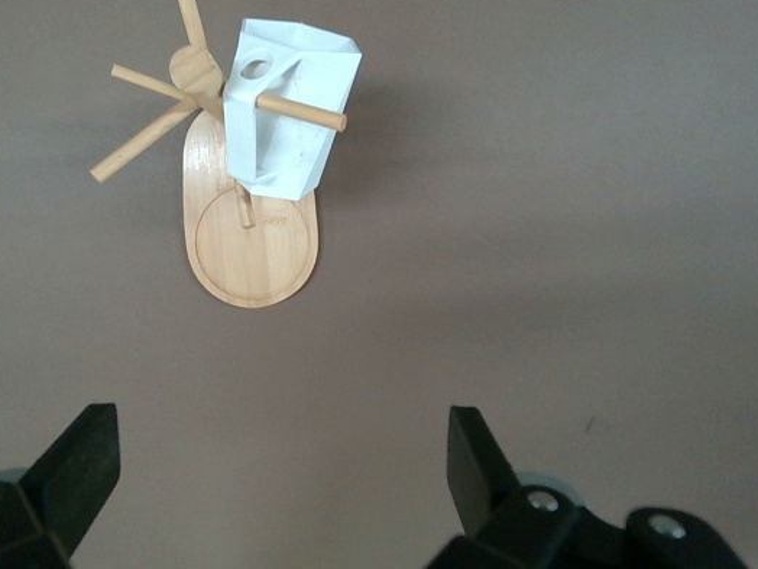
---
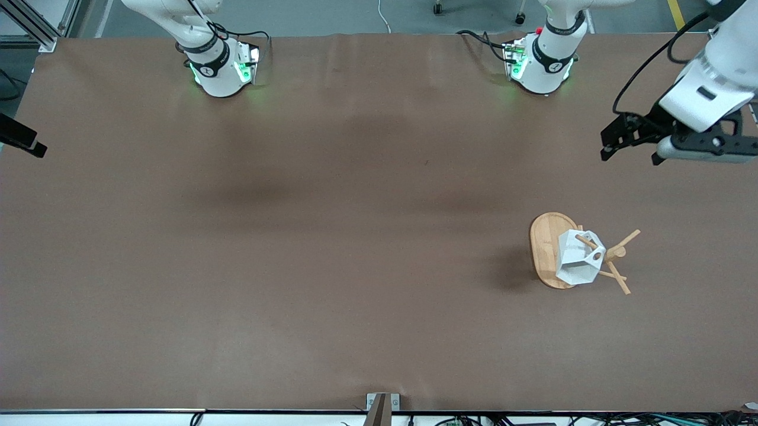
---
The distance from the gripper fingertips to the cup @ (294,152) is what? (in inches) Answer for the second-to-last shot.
8.6 inches.
